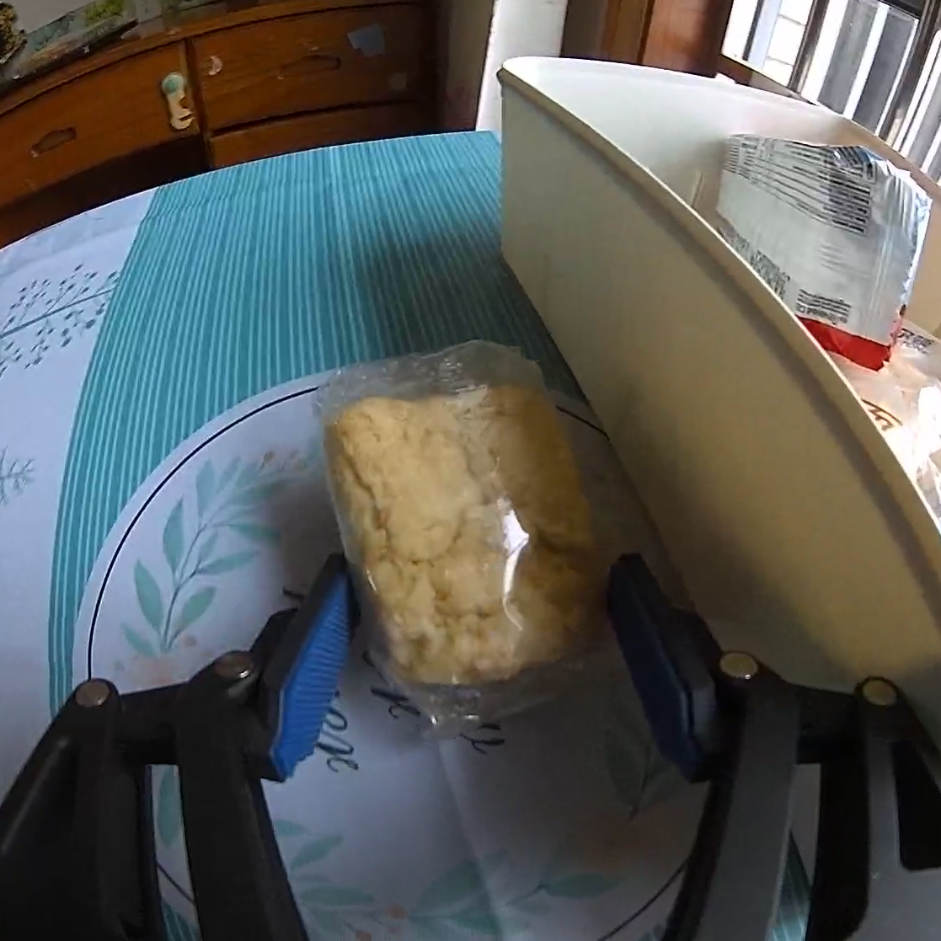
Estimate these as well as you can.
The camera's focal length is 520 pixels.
To pick up the pastry, how wide is it across (centimetres)? 5.5 cm.
Depth of the pastry from the viewer (centimetres)? 11.2 cm.
